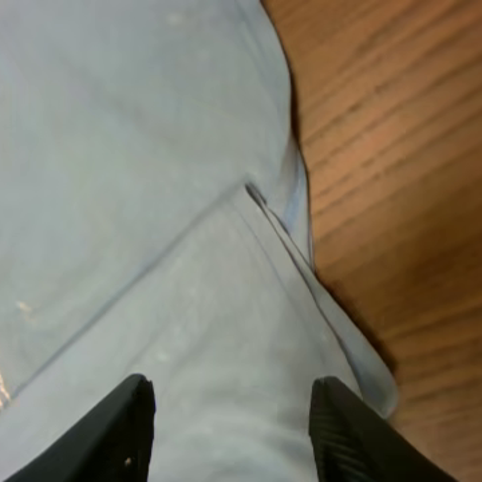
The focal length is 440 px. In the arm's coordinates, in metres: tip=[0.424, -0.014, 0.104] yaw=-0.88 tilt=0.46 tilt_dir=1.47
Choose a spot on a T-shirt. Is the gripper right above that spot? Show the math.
T-shirt: at (60, 245)
Where the gripper would land: (311, 290)
Gap right in the image ≈ -0.143 m
Gap up in the image ≈ 0.015 m
Image right, in the arm's axes = (cos(yaw), sin(yaw)) = (cos(-0.88), sin(-0.88)) = (0.637, -0.771)
Image up, in the arm's axes = (-sin(yaw), cos(yaw)) = (0.771, 0.637)
Move = gap right × image right + gap up × image up = -0.143 × (0.637, -0.771) + 0.015 × (0.771, 0.637) = (-0.080, 0.120) m
Goal = tip + move = (0.424, -0.014) + (-0.080, 0.120) = (0.344, 0.106) m
Length of the move = √((-0.080)² + 0.120²) = 0.144 m
Lined up (within 0.02 m)? 0.144 ≥ 0.02, so no
